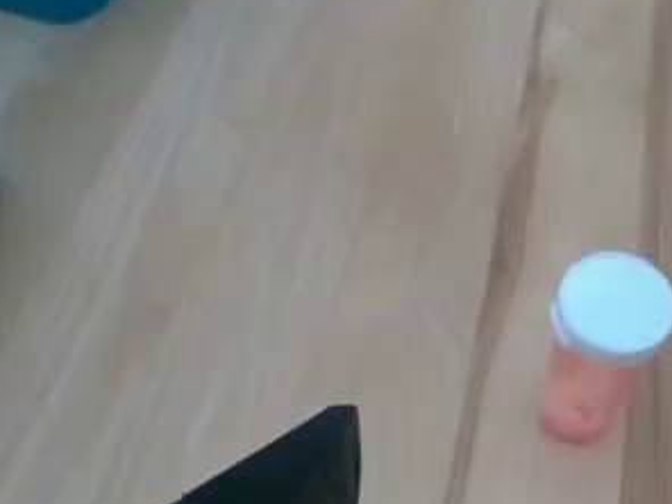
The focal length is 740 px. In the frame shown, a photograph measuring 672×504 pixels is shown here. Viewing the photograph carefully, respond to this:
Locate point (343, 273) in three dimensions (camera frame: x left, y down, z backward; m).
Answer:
(-0.003, 0.007, -0.240)

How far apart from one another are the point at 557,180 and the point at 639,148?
3.5 centimetres

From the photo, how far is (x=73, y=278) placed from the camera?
251mm

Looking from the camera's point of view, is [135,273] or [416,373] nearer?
[416,373]

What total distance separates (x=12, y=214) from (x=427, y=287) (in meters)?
0.141

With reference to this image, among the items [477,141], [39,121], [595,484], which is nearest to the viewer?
[595,484]

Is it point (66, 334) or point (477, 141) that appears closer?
point (66, 334)

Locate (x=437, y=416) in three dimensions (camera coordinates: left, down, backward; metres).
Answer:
(-0.029, 0.047, -0.207)

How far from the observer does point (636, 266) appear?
15.7 cm

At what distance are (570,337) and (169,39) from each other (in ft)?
0.723

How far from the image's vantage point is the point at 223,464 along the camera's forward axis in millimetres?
208

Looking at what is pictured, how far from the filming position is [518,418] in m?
0.204

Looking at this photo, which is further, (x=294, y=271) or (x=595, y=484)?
(x=294, y=271)

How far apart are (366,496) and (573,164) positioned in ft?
0.447

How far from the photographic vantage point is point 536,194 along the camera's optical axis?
0.249 metres

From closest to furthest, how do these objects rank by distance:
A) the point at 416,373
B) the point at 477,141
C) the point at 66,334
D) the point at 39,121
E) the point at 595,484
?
1. the point at 595,484
2. the point at 416,373
3. the point at 66,334
4. the point at 477,141
5. the point at 39,121

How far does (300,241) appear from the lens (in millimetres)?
249

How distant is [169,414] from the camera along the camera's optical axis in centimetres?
21.9

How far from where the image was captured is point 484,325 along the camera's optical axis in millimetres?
222

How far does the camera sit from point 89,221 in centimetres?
26.4

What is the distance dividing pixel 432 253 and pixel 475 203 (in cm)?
2.5

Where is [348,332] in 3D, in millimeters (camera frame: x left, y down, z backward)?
(-4, 25, -227)
